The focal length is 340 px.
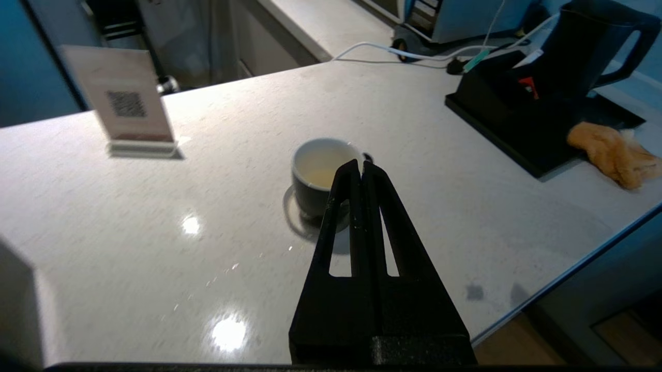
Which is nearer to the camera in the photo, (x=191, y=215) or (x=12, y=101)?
(x=191, y=215)

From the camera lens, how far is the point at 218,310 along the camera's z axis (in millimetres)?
375

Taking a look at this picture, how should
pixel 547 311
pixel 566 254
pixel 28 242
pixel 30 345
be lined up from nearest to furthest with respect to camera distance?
pixel 30 345 < pixel 28 242 < pixel 566 254 < pixel 547 311

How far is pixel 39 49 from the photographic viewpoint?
119.9 cm

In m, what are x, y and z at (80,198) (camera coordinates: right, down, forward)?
(-0.341, 0.012, 0.442)

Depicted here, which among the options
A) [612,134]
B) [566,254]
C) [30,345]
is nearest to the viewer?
[30,345]

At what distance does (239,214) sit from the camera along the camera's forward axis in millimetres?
460

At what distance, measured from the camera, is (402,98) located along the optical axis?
0.686 metres

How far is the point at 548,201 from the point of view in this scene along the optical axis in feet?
1.777

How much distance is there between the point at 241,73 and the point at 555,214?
1.422 m

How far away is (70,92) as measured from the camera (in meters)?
1.356

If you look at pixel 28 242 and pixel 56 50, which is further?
pixel 56 50

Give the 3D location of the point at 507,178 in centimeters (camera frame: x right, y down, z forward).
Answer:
(30.1, -2.0, 56.7)

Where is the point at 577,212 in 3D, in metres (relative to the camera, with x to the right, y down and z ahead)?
(0.393, 0.035, 0.525)

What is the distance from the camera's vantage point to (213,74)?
1.674 meters

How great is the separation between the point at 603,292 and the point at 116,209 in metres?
1.247

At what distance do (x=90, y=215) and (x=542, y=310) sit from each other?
1.359m

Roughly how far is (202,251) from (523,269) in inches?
16.86

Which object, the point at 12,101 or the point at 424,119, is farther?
the point at 12,101

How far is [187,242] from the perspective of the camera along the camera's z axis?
42.3cm

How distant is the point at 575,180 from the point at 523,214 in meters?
0.142

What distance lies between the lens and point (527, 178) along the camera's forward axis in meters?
0.571

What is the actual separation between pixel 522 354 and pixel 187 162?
47.85 inches
